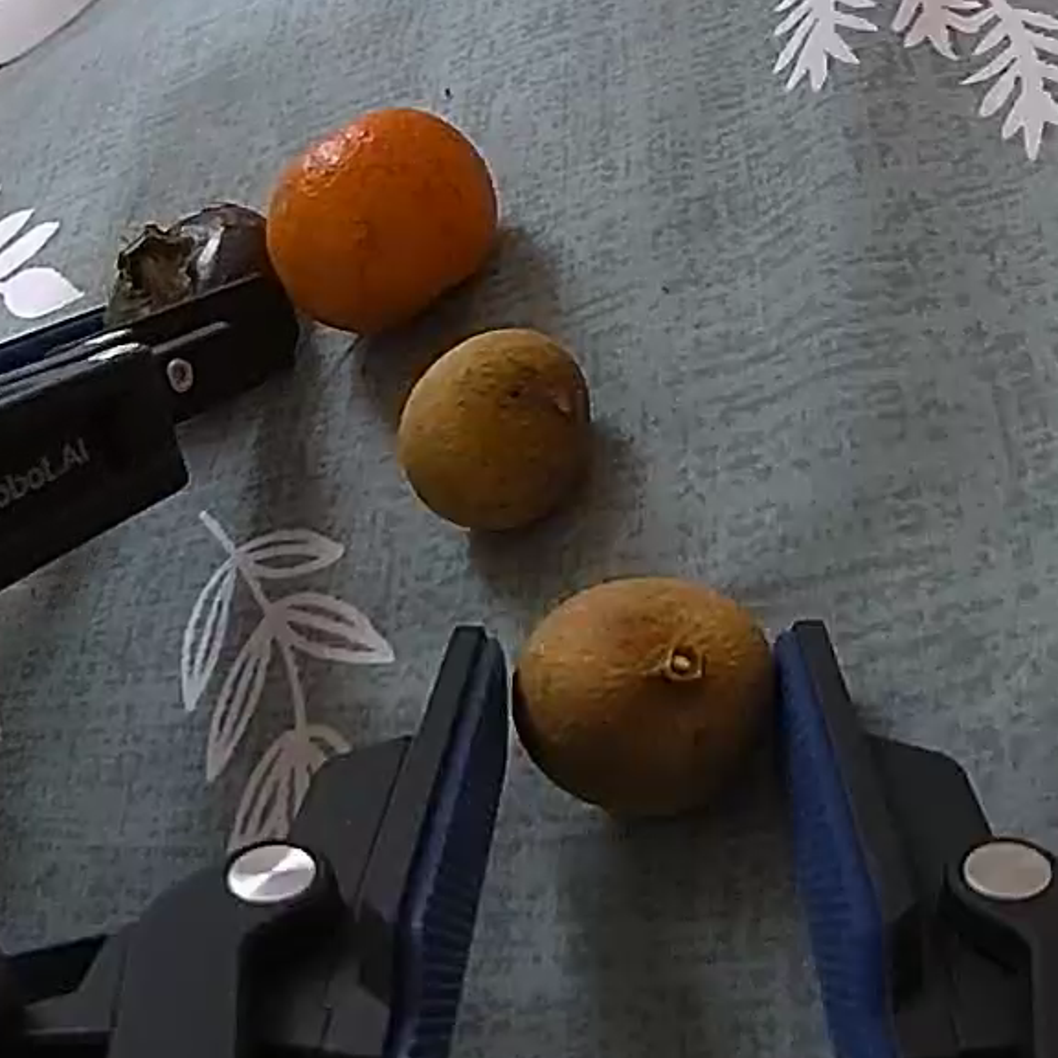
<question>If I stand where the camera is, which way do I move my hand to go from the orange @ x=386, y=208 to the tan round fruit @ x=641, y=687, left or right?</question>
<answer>right</answer>
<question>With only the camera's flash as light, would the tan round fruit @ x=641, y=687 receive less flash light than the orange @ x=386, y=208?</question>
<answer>no</answer>
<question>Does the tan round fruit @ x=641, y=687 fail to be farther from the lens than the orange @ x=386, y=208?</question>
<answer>yes</answer>
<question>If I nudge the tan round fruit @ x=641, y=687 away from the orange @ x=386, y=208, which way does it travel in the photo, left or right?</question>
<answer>right</answer>
